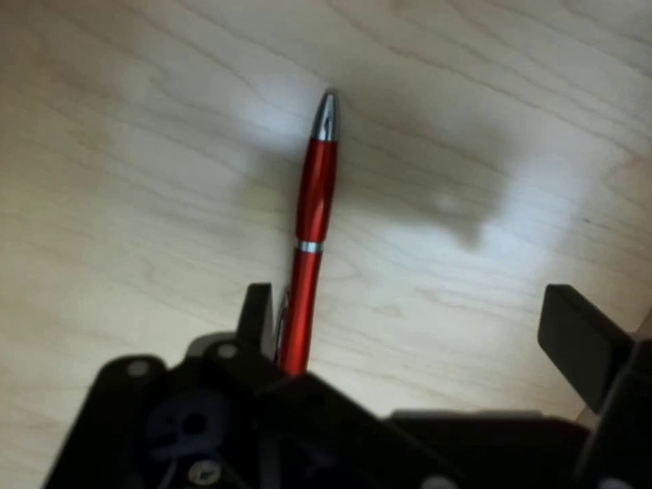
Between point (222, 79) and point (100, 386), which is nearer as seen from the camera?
point (100, 386)

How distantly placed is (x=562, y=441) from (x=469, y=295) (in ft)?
0.397

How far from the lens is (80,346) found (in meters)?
0.219

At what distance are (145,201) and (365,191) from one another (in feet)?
0.284

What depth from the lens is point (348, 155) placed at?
7.37 inches

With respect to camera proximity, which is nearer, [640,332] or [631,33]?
[631,33]

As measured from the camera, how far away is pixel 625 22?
17.1 cm

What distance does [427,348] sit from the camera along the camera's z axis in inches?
8.61

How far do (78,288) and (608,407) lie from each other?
0.640ft

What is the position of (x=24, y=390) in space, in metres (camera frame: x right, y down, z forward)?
(-0.141, 0.068, 0.229)

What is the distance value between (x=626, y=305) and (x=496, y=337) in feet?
0.175

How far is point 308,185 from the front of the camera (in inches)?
7.14

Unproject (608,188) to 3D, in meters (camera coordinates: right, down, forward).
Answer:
(0.107, -0.021, 0.192)

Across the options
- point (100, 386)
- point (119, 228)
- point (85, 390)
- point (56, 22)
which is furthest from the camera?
point (85, 390)

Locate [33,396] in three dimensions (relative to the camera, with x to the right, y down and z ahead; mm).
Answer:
(-137, 72, 230)

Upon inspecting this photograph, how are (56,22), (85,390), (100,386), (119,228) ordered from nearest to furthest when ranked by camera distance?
1. (100,386)
2. (56,22)
3. (119,228)
4. (85,390)

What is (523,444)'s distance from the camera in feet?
0.292

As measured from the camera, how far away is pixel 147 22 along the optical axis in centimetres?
17.1

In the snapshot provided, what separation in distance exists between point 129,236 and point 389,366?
12.4 centimetres

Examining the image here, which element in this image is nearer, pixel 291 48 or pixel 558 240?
pixel 291 48

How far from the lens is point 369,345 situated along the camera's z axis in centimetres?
21.8

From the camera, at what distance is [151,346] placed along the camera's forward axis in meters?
0.219

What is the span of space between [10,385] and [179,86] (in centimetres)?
16.2
